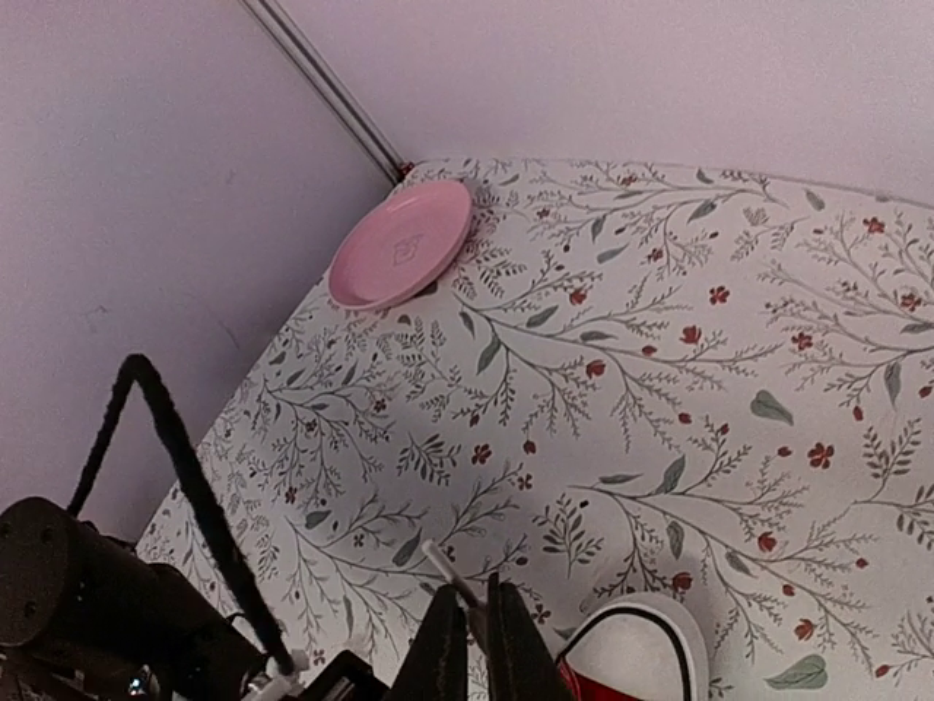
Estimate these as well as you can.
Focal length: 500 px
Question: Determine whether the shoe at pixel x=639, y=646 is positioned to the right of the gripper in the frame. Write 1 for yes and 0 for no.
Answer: 1

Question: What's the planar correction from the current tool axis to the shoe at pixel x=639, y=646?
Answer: right by 8.0 centimeters, down by 12.5 centimeters

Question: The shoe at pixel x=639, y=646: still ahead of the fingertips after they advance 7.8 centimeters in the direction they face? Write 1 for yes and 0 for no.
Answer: 0

